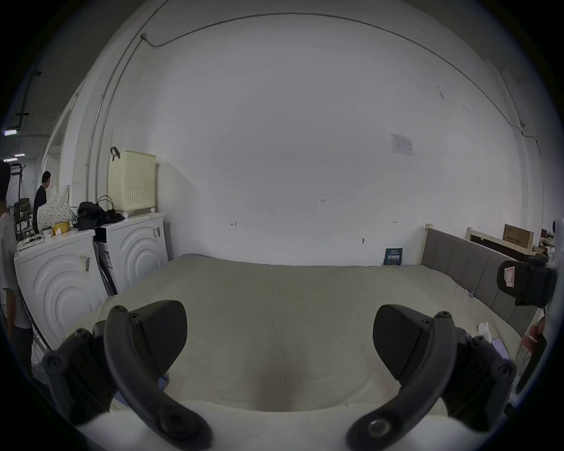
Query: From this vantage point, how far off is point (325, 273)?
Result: It's about 1037 millimetres away.
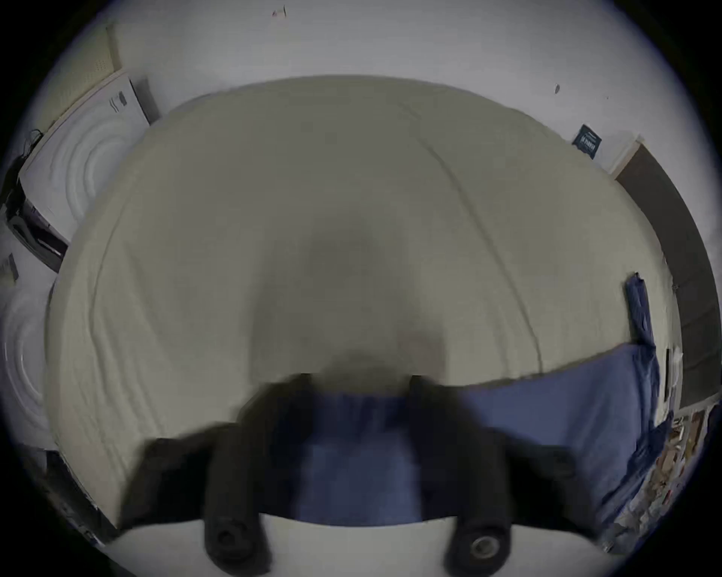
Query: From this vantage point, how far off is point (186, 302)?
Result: It's about 125 millimetres away.
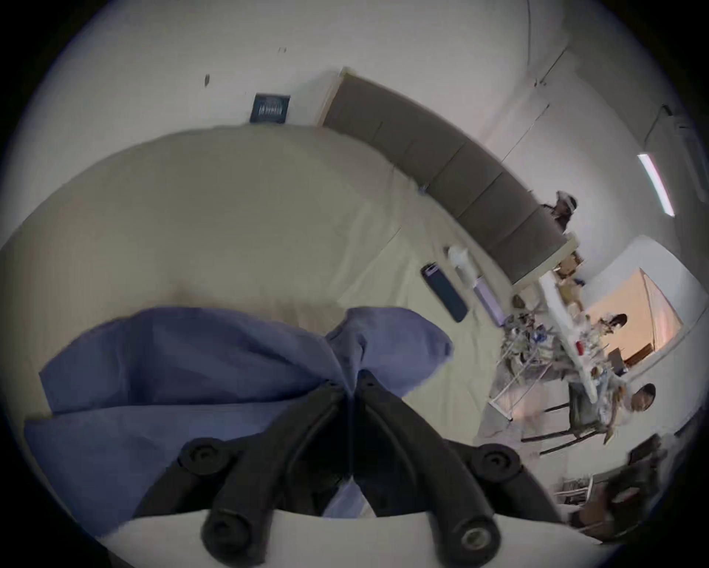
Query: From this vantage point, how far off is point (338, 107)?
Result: It's about 717 millimetres away.
